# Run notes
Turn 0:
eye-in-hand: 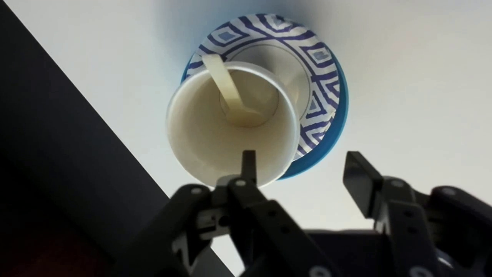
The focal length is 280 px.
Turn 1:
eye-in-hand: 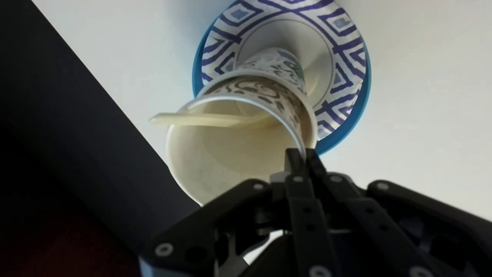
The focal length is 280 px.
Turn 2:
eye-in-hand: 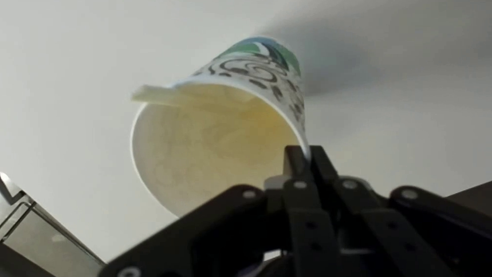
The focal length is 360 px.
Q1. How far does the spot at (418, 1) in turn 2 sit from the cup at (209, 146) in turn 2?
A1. Around 0.151 m.

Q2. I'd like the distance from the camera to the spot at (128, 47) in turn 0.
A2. I'd say 0.337 m.

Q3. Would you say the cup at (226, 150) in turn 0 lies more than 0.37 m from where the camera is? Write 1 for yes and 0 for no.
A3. 0

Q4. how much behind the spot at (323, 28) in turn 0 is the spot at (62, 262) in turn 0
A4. Roughly 0.435 m.

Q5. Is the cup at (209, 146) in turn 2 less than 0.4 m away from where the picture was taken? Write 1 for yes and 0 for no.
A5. 1

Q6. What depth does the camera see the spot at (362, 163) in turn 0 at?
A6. Depth: 0.148 m.

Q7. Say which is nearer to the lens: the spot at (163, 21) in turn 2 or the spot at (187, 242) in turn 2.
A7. The spot at (187, 242) in turn 2 is closer to the camera.

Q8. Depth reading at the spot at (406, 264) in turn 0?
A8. The camera is 0.071 m from the spot at (406, 264) in turn 0.

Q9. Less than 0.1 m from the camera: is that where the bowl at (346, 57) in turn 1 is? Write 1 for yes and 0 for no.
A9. 0

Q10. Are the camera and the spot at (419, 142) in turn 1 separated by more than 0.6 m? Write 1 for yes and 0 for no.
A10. 0

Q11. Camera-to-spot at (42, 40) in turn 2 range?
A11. Maybe 0.298 m.

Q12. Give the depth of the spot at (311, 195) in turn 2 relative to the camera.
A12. 0.121 m or so.

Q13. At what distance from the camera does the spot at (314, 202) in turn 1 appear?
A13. Looks like 0.102 m.

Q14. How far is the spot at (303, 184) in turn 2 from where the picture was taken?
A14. I'd say 0.129 m.

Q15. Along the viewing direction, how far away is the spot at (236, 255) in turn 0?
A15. 0.471 m or so.

